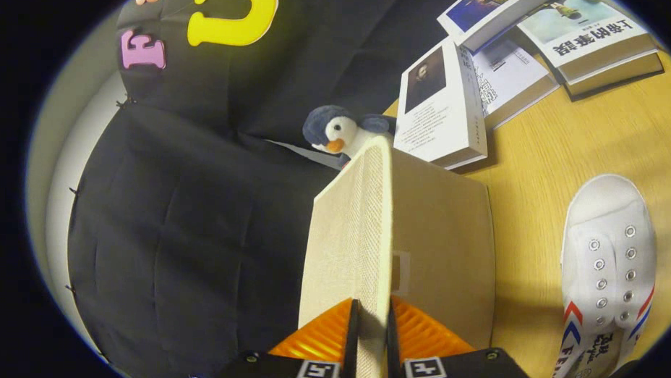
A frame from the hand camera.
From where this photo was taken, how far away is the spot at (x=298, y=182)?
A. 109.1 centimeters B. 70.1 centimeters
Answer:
A. 109.1 centimeters
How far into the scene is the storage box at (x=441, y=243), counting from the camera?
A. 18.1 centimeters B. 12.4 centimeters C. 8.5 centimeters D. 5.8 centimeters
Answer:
A. 18.1 centimeters
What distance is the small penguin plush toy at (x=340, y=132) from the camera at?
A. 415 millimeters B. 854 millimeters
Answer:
A. 415 millimeters
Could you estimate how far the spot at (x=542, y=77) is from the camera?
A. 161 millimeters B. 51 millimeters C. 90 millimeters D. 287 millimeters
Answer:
A. 161 millimeters
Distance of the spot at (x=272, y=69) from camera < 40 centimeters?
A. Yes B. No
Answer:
B. No
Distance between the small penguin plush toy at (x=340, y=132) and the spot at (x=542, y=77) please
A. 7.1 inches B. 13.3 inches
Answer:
B. 13.3 inches
